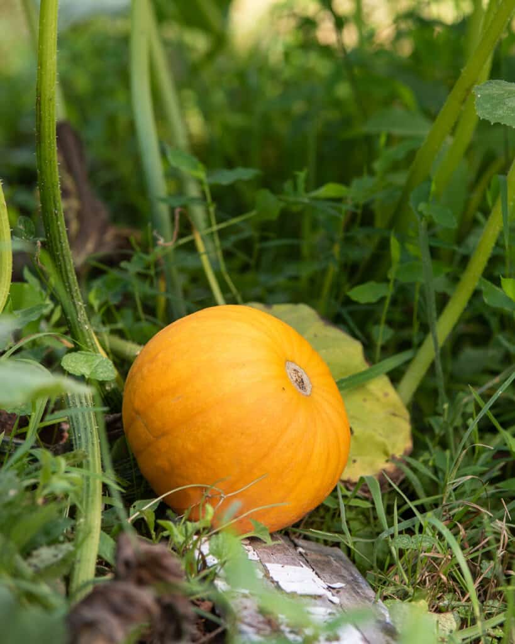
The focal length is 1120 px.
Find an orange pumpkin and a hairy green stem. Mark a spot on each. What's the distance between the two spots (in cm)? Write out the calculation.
Orange pumpkin: at (237, 417), depth ≈ 90.4 cm
Hairy green stem: at (87, 494), depth ≈ 83.6 cm
Offset in the image plane ≈ 12.2 cm
Depth offset = 90.4 - 83.6 = 6.8 cm
Distance = √(offset in the image plane² + depth offset²) = √(12.2² + 6.8²) = 14.0 cm
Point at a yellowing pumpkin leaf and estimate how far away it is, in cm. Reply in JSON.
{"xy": [359, 401], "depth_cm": 108.0}
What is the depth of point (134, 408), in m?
0.94
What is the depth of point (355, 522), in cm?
102.0
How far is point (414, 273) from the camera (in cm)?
111.0
